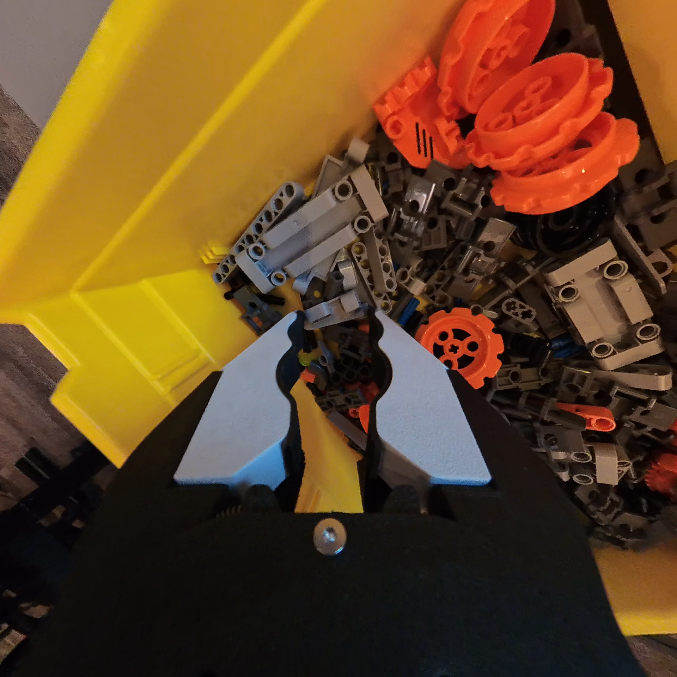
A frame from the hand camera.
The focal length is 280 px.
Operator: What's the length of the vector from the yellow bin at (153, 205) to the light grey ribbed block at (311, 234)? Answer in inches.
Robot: 2.6in
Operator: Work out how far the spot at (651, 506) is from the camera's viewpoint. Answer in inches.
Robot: 5.7in
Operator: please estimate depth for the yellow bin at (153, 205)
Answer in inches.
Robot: 3.4in
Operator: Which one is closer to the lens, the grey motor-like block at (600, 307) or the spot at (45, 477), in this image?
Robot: The grey motor-like block at (600, 307)
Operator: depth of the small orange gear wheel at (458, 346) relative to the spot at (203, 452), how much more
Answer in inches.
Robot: 2.5in
